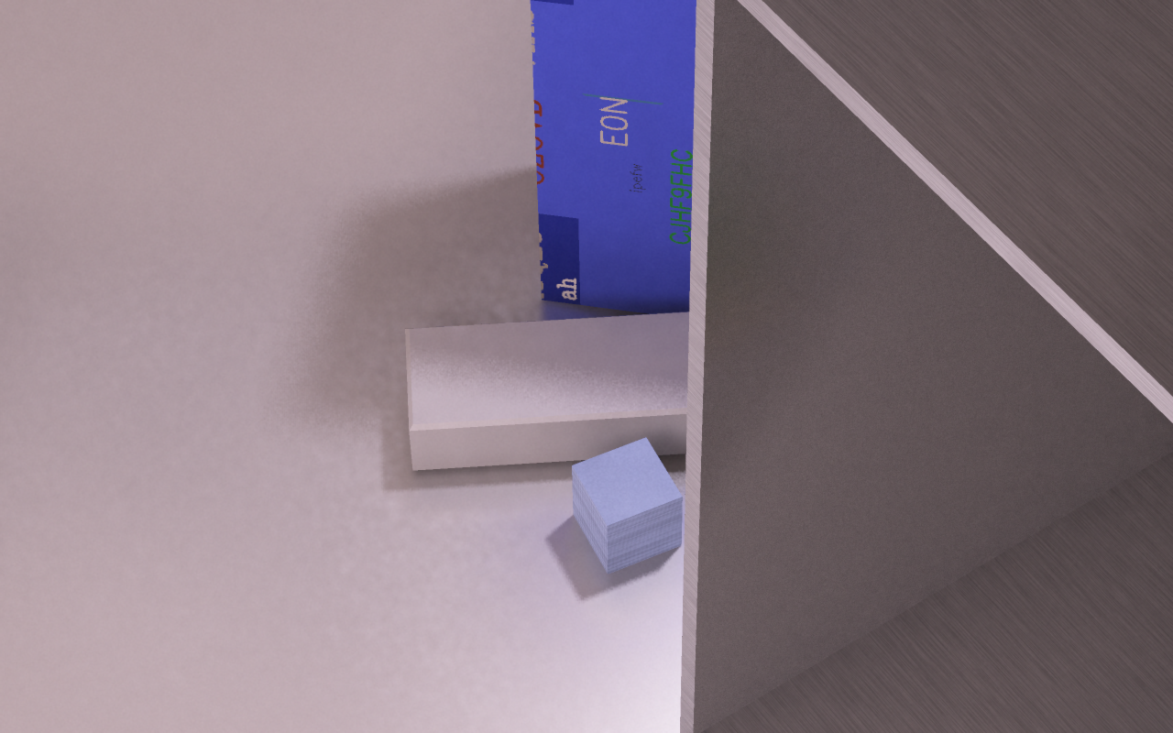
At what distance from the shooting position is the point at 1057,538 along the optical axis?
0.89 meters

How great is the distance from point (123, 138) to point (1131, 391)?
360 mm

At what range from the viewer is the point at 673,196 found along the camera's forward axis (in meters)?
0.91

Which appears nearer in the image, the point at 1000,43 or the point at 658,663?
the point at 1000,43

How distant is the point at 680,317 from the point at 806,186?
23.8 centimetres

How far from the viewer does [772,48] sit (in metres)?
0.65

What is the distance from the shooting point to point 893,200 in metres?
0.72

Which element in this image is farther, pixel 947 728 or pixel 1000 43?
pixel 947 728

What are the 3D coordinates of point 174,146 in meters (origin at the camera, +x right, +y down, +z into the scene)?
(-0.141, -0.075, 1.008)

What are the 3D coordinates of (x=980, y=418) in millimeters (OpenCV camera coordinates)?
(109, 14, 821)

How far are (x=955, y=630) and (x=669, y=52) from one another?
0.623ft

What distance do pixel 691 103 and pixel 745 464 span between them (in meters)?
0.16

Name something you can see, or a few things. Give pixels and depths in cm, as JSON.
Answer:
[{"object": "block", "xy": [546, 389], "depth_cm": 90.9}]

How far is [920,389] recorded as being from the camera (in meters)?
0.79

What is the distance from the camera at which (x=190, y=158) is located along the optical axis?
3.294 ft

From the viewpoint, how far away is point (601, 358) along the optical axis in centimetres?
91.7

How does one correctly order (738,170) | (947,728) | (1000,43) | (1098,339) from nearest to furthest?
(1098,339)
(1000,43)
(738,170)
(947,728)

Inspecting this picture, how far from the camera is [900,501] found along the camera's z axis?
0.83m
